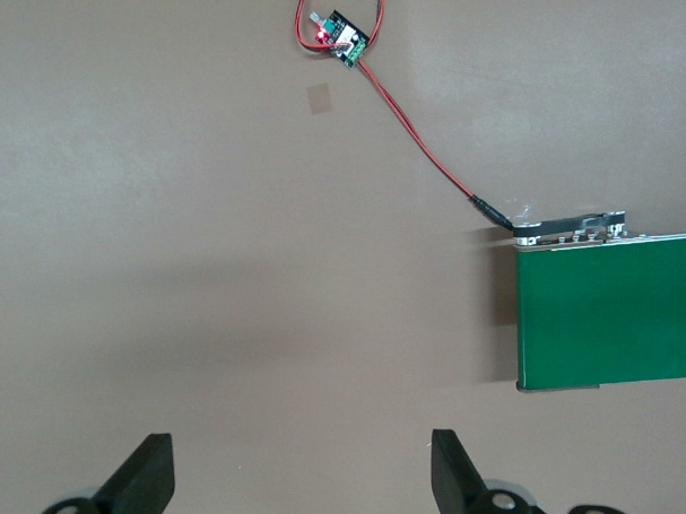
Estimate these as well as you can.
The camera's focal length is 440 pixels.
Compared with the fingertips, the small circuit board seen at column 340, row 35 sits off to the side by 0.02m to the right.
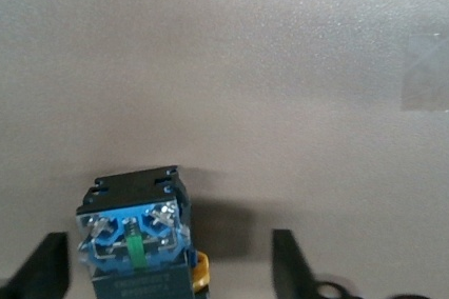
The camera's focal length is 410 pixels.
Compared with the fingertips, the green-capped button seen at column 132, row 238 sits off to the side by 0.01m to the left.
